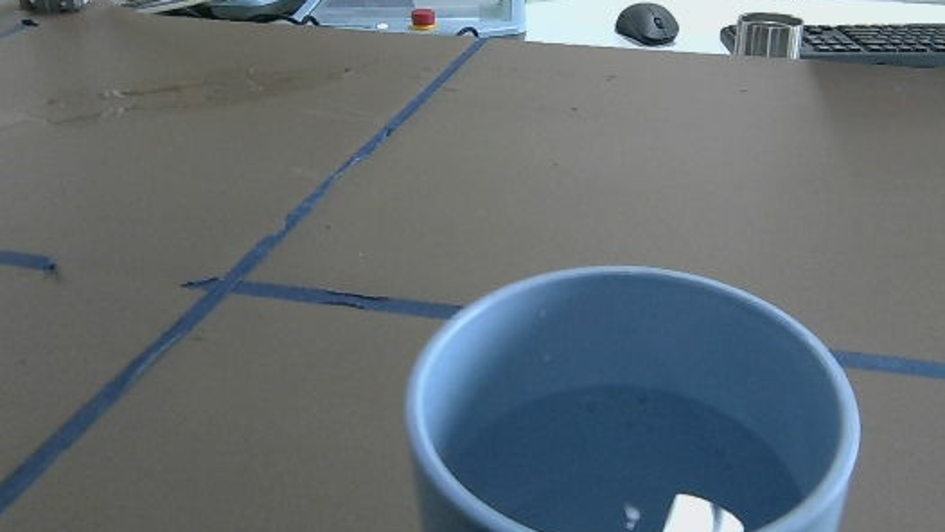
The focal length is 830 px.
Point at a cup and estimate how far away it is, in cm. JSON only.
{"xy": [617, 421], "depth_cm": 18.9}
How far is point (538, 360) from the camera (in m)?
0.179
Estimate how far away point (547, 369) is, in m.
0.181
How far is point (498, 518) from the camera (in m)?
0.118
